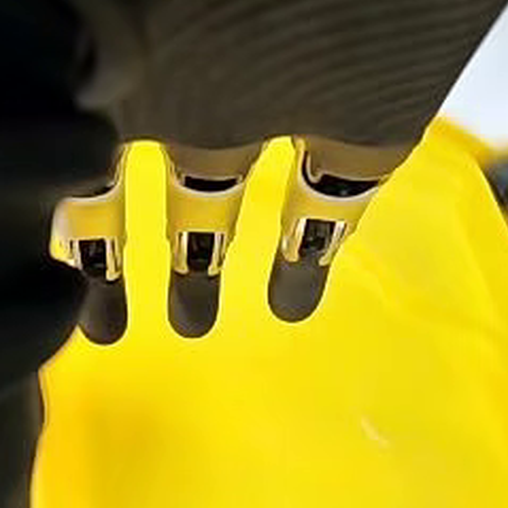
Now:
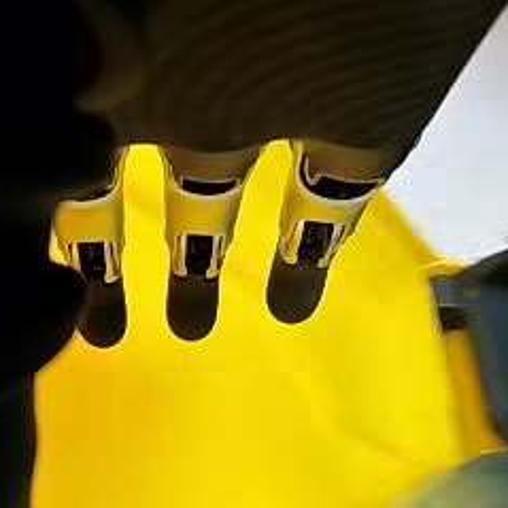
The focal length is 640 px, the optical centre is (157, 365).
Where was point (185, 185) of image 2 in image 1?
on the gripper
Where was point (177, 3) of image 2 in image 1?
on the gripper
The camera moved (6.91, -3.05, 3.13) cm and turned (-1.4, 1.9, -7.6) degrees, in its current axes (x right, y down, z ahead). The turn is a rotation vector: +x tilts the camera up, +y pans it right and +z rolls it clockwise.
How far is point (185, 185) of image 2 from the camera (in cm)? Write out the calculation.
Same point in image 1: it moves with the camera, so can't triangulate
Depth ≈ 12.3 cm
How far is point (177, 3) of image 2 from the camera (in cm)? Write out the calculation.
Same point in image 1: it moves with the camera, so can't triangulate
Depth ≈ 6.3 cm
